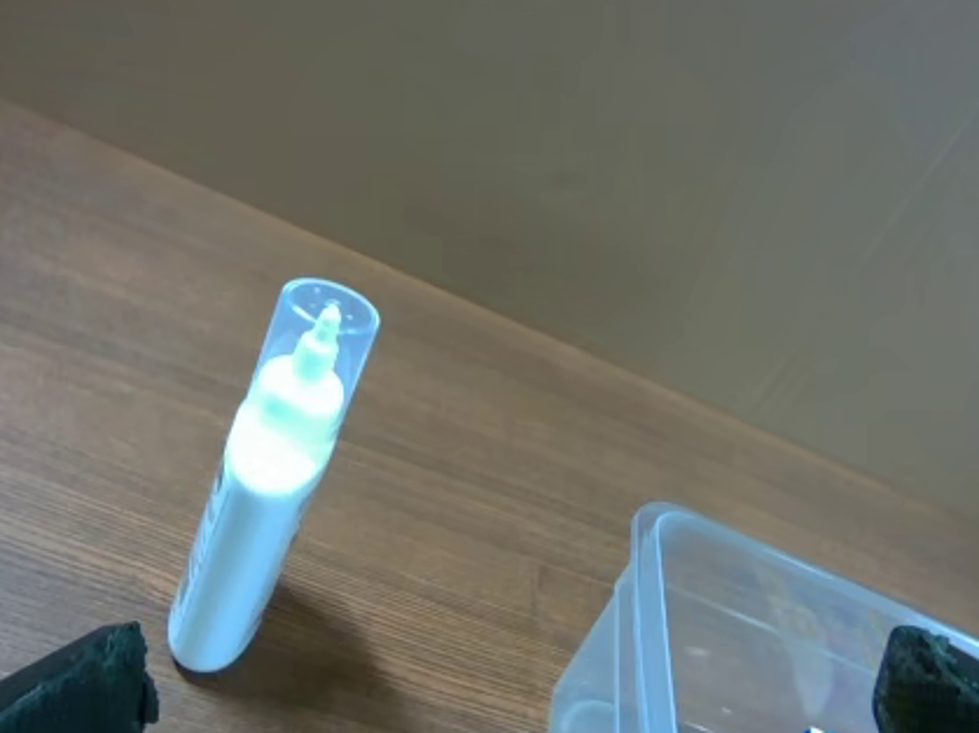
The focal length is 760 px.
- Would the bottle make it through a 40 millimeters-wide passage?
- Yes
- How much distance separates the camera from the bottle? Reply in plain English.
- From where the picture was taken, the bottle is about 221 millimeters away.
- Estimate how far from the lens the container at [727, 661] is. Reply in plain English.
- Relative to the camera, the container at [727, 661] sits at a depth of 313 millimeters.
